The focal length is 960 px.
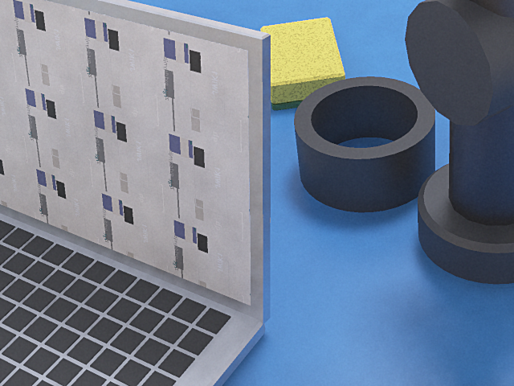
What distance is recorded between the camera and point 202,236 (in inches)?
23.15

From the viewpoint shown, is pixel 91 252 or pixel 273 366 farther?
pixel 91 252

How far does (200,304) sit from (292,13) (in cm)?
39.0

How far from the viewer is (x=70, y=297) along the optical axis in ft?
2.053

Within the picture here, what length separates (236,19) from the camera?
0.910 meters

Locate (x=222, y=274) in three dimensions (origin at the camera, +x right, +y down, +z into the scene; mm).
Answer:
(-22, 50, 593)

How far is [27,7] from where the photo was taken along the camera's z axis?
59.1cm

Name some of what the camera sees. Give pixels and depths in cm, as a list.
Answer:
- sponge (302, 60): 79.0 cm

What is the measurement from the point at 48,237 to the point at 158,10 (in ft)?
0.704

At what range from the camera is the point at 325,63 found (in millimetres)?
783

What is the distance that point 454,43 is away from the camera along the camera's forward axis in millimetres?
519

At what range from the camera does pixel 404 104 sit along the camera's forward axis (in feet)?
2.313

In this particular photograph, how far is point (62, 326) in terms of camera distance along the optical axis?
23.86 inches

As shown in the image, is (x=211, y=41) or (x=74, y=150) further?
(x=74, y=150)

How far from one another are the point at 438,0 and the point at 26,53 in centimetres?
26.1

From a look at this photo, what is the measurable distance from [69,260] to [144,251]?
0.061 metres

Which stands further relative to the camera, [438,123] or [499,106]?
[438,123]

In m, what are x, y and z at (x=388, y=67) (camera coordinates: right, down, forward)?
(0.112, -0.106, 0.816)
